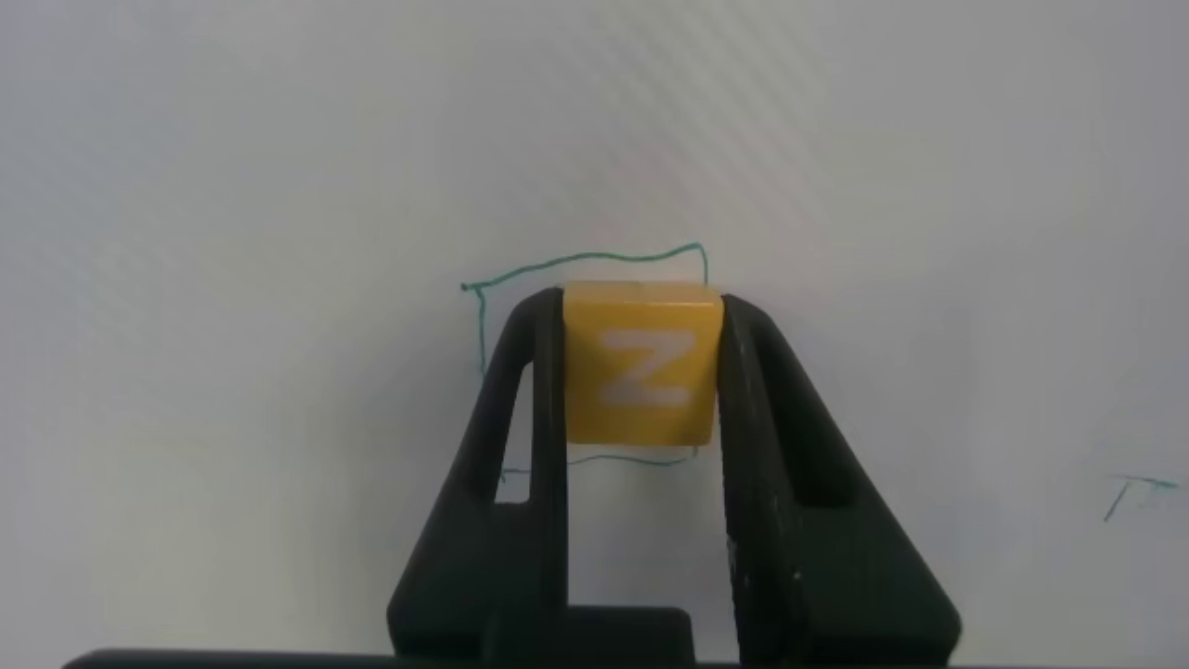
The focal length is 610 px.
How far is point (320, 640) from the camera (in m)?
0.15
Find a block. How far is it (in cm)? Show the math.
Pixel: (641, 326)
Opposite edges: (642, 283), (642, 445)
Span in the image = 445 - 283 = 162 px
Real span: about 3.2 cm
Distance = focal length * real span / span in the image = 610 * 3.2 / 162 = 12.0 cm
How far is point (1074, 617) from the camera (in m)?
0.16
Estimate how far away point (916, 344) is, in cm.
13.1
